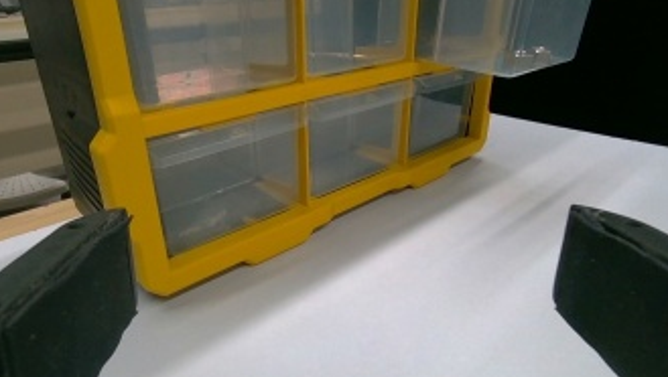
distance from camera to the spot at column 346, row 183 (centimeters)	38.3
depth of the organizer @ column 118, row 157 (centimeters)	22.0
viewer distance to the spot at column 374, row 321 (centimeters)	26.6
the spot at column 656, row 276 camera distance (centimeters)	7.2
